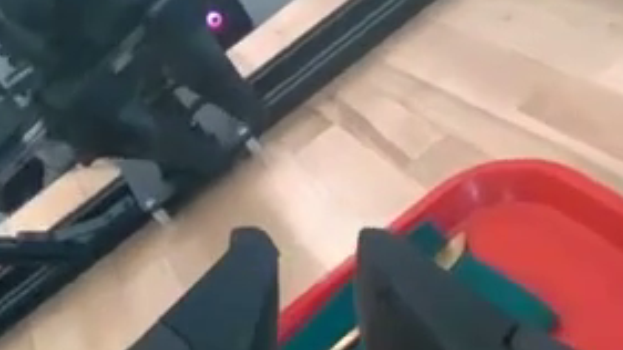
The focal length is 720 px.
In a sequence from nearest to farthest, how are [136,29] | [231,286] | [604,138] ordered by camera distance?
[231,286]
[136,29]
[604,138]

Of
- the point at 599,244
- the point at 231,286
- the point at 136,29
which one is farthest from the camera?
the point at 599,244

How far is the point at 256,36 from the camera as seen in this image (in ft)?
2.734

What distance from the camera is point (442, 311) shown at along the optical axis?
0.267 ft

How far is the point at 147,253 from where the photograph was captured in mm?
636

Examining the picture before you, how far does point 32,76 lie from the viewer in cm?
32.0

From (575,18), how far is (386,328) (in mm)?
563

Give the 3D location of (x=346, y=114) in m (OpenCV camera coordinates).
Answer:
(0.030, -0.055, 0.647)

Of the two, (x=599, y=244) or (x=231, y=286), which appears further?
(x=599, y=244)

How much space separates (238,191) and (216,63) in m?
0.286

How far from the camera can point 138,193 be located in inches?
25.95

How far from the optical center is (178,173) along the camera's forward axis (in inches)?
26.31

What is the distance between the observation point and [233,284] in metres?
0.084

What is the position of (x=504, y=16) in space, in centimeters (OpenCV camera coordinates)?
(17.0, -14.2, 64.5)

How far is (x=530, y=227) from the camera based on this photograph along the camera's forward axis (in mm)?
471

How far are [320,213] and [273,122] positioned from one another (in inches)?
5.90

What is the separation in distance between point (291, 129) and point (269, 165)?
0.045m

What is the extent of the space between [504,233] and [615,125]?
0.366ft

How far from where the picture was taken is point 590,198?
44.3 cm

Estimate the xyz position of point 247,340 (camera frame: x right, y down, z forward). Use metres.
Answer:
(-0.006, 0.016, 0.071)

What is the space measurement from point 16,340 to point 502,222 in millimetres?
435

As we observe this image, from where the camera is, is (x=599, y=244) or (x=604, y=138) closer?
(x=599, y=244)
